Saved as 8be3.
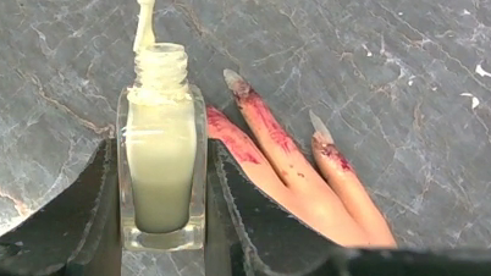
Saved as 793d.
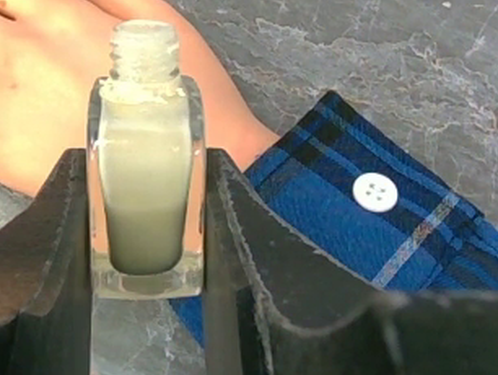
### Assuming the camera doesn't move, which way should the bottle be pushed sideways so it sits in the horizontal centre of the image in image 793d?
right

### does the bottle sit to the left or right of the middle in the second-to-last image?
left

